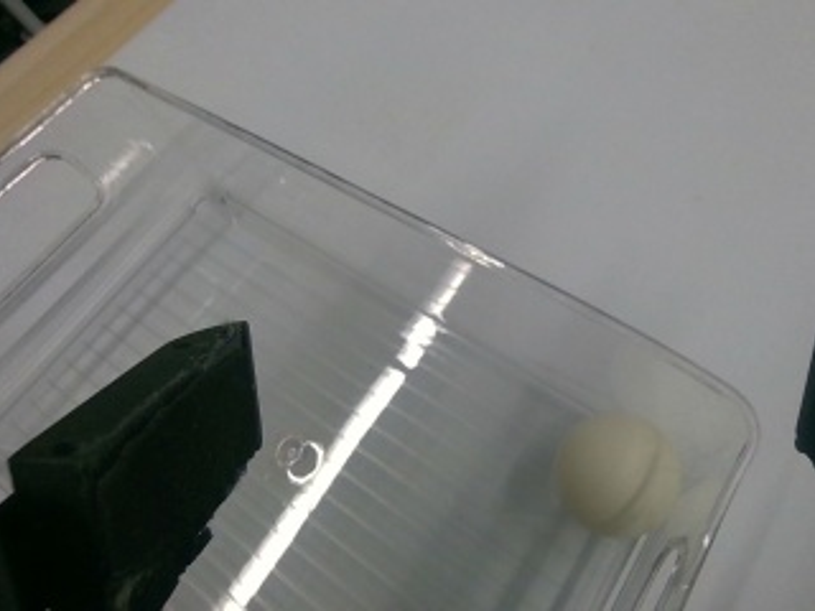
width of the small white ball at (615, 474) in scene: 3.7 cm.
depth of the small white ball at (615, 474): 16.8 cm.
